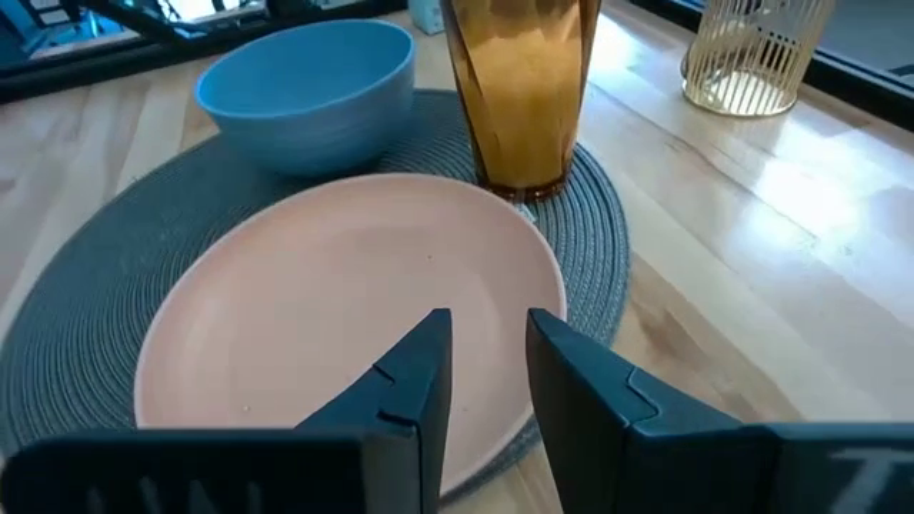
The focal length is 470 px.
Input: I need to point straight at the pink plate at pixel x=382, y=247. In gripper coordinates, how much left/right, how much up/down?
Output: 5.5 cm to the left, 3.7 cm down
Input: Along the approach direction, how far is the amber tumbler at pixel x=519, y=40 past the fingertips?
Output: 15.7 cm
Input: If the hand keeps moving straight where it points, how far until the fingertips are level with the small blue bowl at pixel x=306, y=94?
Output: 30.8 cm
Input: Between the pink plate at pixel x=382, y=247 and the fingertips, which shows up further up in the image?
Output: The pink plate at pixel x=382, y=247
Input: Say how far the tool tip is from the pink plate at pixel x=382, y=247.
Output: 17.9 cm
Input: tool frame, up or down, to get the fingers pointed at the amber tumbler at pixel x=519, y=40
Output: Up
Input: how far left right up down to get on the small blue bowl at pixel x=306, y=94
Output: 13.5 cm to the left, 4.7 cm up
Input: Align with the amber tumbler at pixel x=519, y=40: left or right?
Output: Right
